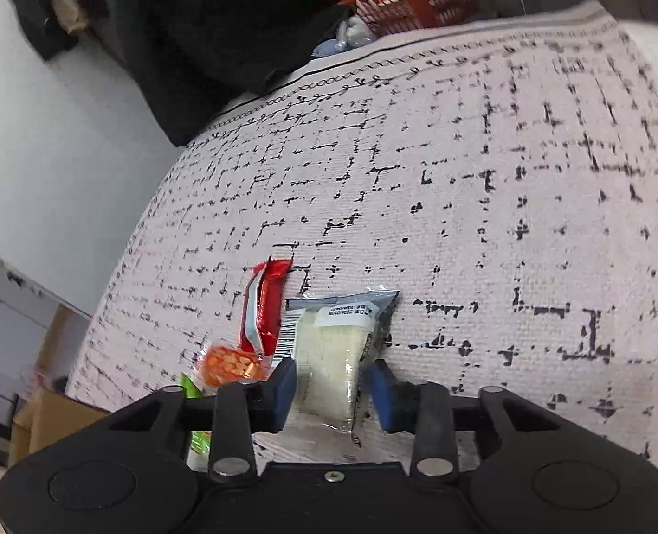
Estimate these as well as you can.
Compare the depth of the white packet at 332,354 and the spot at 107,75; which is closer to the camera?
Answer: white packet at 332,354
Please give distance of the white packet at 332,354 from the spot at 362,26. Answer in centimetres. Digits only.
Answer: 43.3
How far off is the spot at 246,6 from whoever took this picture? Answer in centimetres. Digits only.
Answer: 36.6
